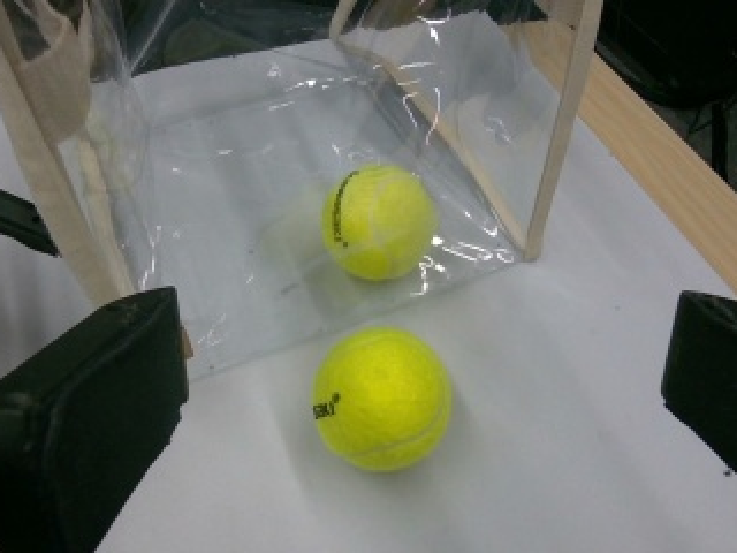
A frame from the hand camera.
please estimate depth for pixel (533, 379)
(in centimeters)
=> 28.3 cm
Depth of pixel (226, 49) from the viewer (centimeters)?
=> 40.9 cm
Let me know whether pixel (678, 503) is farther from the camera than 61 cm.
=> nope
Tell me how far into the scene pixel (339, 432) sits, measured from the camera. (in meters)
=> 0.216 m
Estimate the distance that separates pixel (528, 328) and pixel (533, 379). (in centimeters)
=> 3.2 cm
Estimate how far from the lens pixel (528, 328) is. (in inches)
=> 11.8 in
